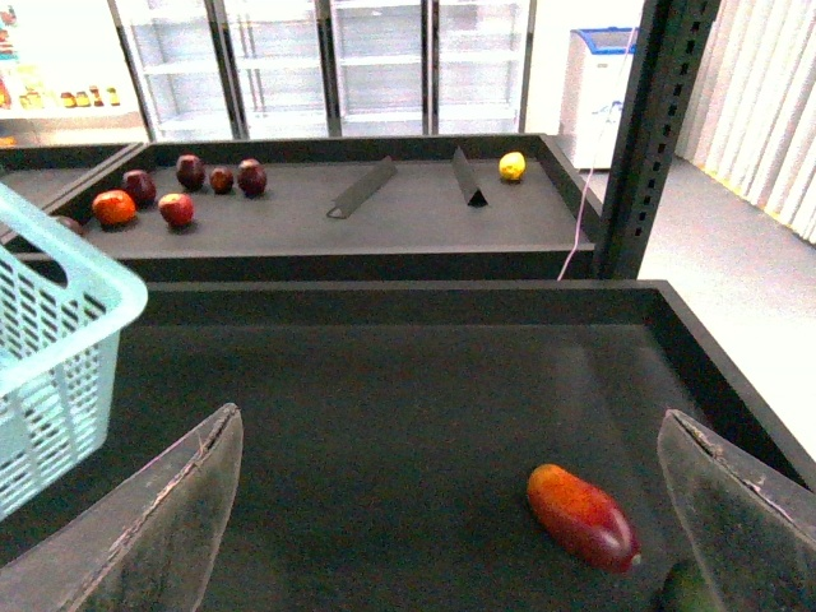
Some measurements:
The distance from the fingertips to the basket located at <58, 346> is 14 inches.
